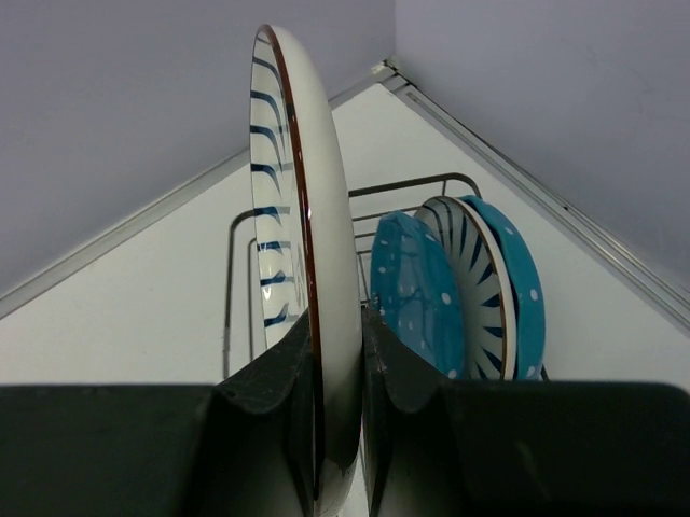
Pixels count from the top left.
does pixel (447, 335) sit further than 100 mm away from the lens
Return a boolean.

true

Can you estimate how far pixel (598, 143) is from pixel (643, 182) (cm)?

They're about 6.3 cm apart.

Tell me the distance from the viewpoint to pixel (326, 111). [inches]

Pixel (326, 111) sits about 4.5 in away.

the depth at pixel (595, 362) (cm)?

Somewhere near 43.2 cm.

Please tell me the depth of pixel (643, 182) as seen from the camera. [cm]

Estimated at 45.9 cm.

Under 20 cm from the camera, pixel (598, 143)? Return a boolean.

false

